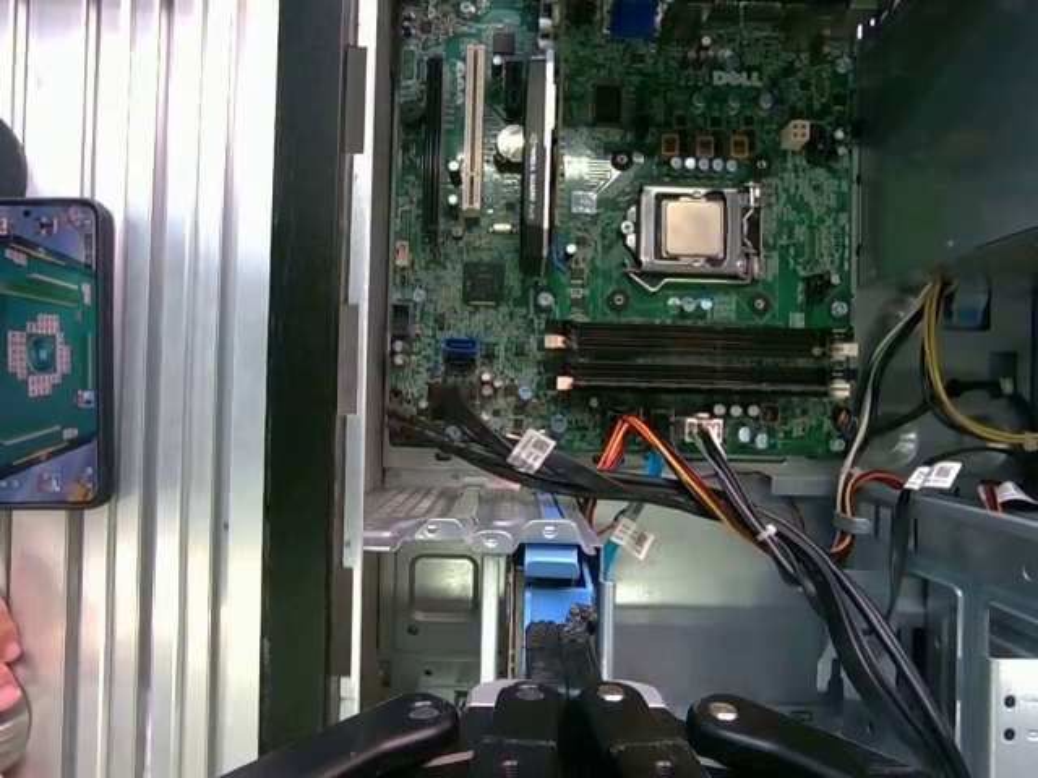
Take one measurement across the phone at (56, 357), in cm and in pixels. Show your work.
True size: about 16.3 cm
Edges: (56, 200), (56, 506)
Size in the image = 506 - 200 = 306 px
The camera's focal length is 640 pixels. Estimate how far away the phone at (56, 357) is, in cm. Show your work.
Depth = focal length * true size / size in the image = 640 * 16.3 / 306 = 34.1 cm
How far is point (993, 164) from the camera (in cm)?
25.1
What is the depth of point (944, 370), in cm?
35.0
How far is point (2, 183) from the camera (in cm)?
34.4
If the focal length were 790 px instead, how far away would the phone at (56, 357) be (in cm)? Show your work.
Depth = focal length * true size / size in the image = 790 * 16.3 / 306 = 42.1 cm
